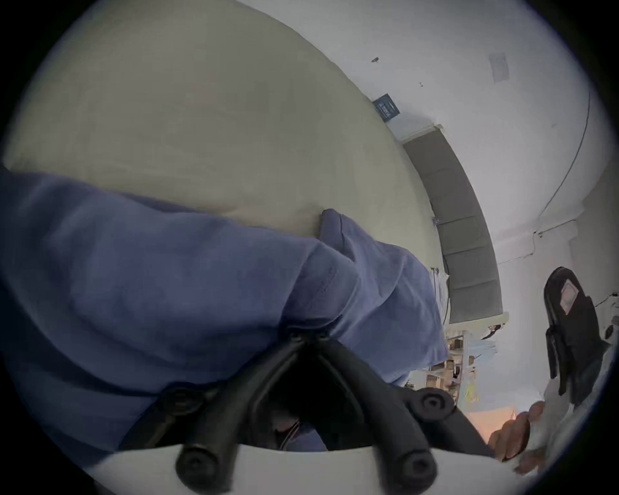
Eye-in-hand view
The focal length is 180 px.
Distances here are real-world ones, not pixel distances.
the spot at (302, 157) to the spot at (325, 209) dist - 0.054 m
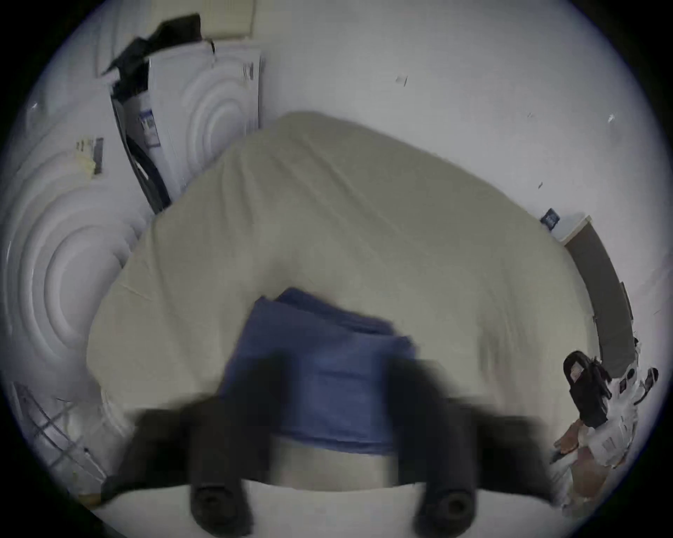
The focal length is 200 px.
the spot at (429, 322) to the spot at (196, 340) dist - 0.347 m
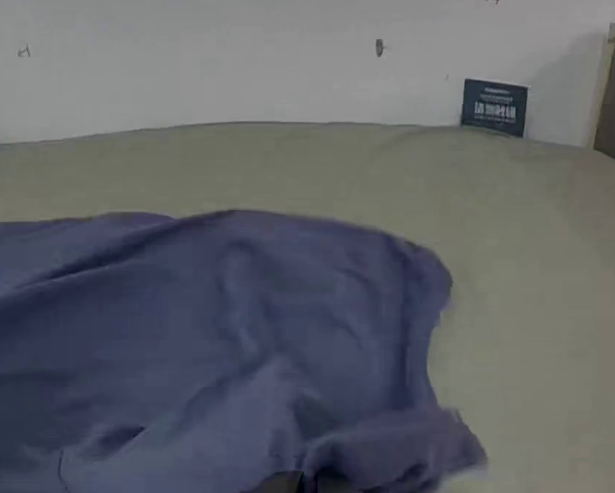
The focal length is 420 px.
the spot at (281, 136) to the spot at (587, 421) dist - 0.753 m
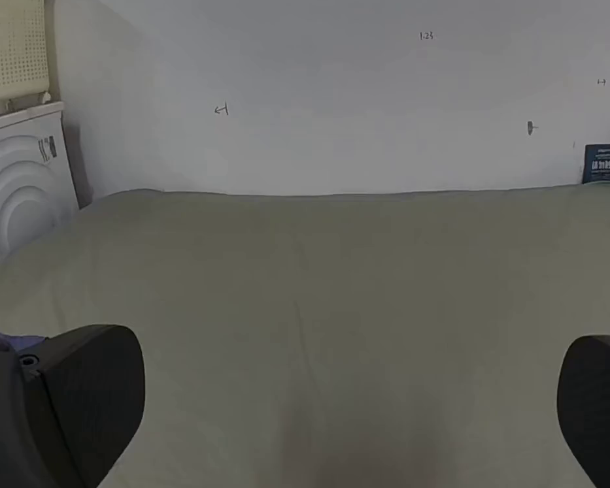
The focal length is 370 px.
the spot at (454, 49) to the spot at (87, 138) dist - 1.330 m
